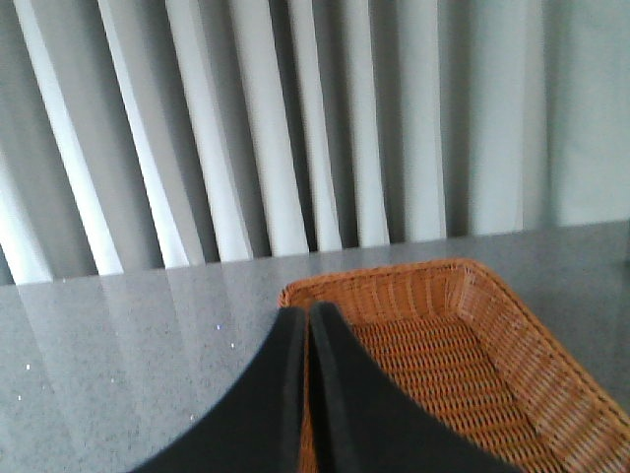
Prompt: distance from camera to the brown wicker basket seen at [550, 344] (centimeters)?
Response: approx. 41.8 cm

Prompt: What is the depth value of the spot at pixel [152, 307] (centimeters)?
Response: approx. 68.7 cm

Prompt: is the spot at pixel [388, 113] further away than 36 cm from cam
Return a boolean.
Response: true

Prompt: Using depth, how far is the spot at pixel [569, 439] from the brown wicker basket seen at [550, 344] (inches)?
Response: approx. 3.0 in

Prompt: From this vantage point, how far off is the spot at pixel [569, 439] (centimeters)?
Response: approx. 36.8 cm

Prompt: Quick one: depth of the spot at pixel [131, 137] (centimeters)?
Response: approx. 77.1 cm

